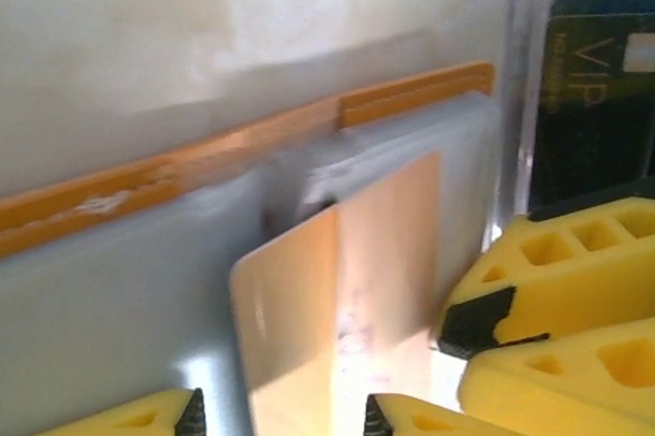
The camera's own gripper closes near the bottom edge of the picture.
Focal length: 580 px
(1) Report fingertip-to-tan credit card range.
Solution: 0.9 inches
